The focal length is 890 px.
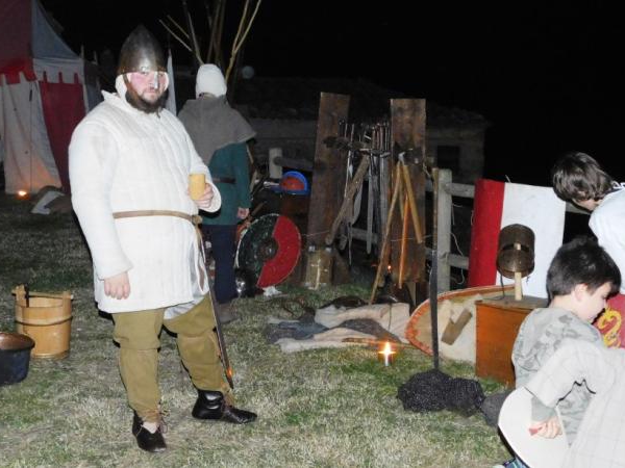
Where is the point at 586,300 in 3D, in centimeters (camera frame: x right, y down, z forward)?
(110, 26, 357)

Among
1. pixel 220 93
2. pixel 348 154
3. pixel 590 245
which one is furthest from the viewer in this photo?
pixel 348 154

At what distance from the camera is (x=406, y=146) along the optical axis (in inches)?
261

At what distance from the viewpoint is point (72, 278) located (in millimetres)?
8386

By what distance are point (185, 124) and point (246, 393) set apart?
214cm

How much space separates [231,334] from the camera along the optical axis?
648 cm

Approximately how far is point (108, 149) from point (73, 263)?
5341 mm

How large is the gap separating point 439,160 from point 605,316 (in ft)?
68.2

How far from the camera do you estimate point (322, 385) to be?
540 cm

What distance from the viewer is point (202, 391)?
15.7 feet

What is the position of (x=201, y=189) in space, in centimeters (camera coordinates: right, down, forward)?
(-53, -21, 426)

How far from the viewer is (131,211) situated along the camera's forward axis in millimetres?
4117

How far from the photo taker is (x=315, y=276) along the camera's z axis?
7.99 m

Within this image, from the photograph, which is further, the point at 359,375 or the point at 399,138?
the point at 399,138

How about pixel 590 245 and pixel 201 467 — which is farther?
pixel 201 467

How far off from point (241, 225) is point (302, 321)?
4.54 feet

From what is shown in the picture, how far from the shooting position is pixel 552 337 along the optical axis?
3.57 metres

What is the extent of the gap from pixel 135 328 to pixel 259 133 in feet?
60.4

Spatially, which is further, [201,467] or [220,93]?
[220,93]

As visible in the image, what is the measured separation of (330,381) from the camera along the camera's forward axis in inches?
216

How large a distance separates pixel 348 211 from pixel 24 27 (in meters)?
8.75

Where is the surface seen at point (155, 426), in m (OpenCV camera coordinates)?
(-0.79, 0.97, 4.44)

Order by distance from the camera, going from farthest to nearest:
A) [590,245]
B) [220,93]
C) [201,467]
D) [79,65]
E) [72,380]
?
[79,65] → [220,93] → [72,380] → [201,467] → [590,245]
